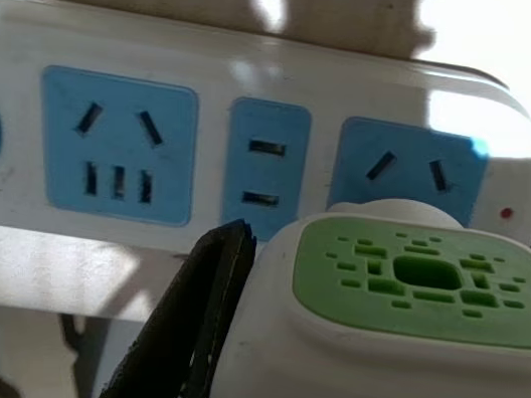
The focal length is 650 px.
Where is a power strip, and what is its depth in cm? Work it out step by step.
Location: (142, 147)
Edges: (150, 246), (188, 24)
Apparent size = sqrt((188 - 150)^2 + (246 - 24)^2) = 225 px
Actual size ≈ 4.7 cm
Depth = focal length * actual size / apparent size = 650 * 4.7 / 225 = 13.6 cm
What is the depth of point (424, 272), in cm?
9.0
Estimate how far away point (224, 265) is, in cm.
10.3
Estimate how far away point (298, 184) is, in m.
0.137
